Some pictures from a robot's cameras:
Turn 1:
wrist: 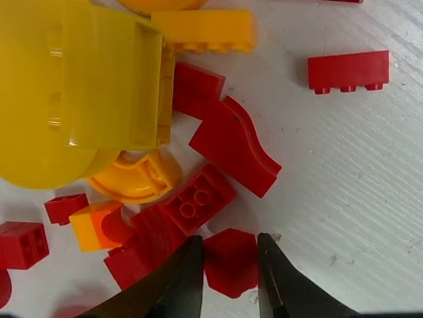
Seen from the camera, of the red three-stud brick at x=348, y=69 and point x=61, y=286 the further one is point x=61, y=286.
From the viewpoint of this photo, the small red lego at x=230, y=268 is 14.3 cm away.
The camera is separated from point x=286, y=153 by 14.5 cm.
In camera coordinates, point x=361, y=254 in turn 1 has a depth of 14.6 cm.
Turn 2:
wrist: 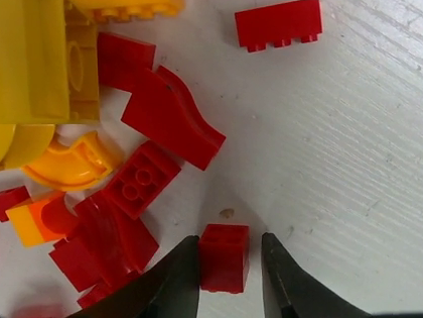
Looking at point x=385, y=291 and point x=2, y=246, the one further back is point x=2, y=246.
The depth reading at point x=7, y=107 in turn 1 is 12.3 cm.
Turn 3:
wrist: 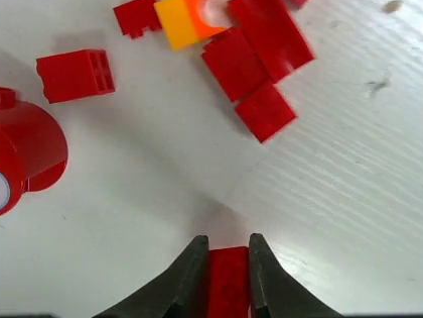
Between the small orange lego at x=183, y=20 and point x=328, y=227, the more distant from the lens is point x=328, y=227.
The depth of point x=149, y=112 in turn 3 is 16.0 cm.
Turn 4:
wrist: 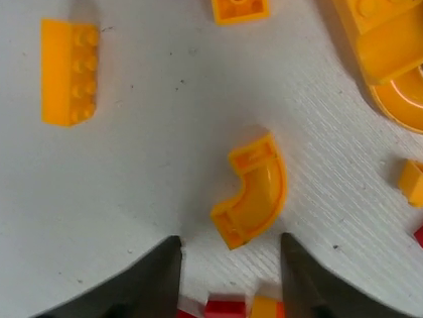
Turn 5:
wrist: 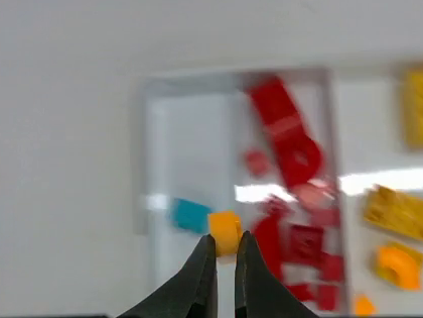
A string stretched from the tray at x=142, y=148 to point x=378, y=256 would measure 22.6 cm.
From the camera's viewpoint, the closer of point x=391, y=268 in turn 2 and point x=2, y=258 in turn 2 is point x=391, y=268 in turn 2.
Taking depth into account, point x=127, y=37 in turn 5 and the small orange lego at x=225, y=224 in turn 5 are 30.1 cm apart.
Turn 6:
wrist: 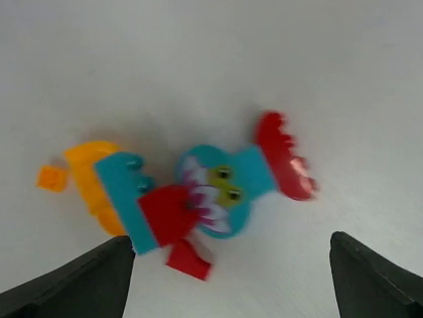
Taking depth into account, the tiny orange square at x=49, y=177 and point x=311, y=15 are 21.8 cm apart.
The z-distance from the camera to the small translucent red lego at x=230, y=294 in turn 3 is 13.4 cm.
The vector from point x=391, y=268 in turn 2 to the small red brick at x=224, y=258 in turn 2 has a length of 6.3 cm.
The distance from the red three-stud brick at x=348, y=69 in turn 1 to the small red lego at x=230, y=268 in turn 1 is 7.8 cm.
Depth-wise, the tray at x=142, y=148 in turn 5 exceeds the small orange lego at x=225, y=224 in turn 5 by 23.1 cm.
